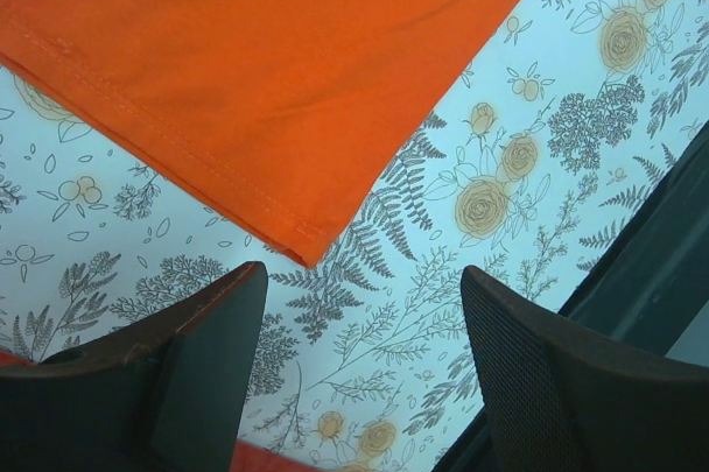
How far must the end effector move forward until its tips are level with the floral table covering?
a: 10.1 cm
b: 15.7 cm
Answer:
b
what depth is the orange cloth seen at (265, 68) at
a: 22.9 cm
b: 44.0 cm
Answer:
a
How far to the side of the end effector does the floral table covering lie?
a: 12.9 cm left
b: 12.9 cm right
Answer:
b
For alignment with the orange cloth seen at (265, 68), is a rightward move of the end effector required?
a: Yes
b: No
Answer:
b
